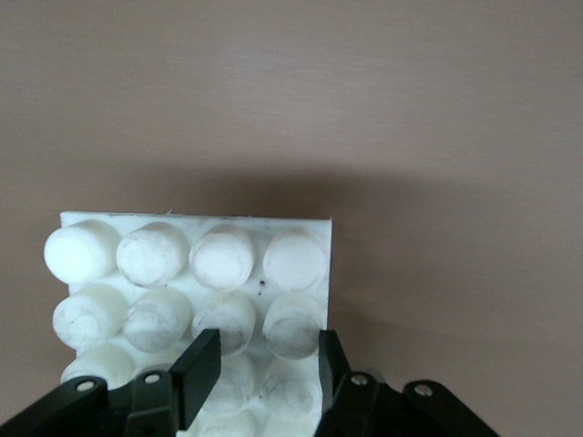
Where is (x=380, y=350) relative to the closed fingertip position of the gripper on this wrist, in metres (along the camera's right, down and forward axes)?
(0.054, 0.006, 0.013)

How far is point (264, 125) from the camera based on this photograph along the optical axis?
0.158m

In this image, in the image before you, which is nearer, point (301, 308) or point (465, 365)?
point (301, 308)

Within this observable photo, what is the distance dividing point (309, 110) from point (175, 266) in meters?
0.089

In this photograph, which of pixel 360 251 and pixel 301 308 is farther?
pixel 360 251

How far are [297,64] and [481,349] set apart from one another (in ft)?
0.533

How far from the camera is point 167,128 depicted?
161 millimetres

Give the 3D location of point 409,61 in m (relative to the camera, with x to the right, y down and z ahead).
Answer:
(0.050, -0.068, 0.150)

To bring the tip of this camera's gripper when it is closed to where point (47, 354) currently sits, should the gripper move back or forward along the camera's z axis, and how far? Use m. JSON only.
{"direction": "forward", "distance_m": 0.023}

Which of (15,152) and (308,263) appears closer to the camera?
(308,263)

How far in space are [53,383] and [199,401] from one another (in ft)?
0.381

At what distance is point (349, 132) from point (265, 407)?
0.420ft

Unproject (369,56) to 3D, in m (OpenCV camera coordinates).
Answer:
(0.032, -0.070, 0.150)

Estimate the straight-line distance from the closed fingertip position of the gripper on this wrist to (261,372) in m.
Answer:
0.012

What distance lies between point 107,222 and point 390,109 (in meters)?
0.138

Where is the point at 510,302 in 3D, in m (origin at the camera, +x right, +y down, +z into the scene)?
(0.105, 0.040, 0.169)

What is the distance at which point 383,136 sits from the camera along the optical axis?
15.7 centimetres

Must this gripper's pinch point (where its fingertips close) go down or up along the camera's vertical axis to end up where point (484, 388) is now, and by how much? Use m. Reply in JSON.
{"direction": "down", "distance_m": 0.026}

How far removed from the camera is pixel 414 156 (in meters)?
0.158

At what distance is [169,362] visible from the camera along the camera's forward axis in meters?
0.161

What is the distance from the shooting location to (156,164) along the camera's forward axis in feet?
0.538

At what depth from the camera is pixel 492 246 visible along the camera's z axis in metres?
0.164

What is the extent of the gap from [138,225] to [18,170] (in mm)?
66

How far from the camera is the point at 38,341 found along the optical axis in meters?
0.185

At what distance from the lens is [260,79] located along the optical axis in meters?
0.154
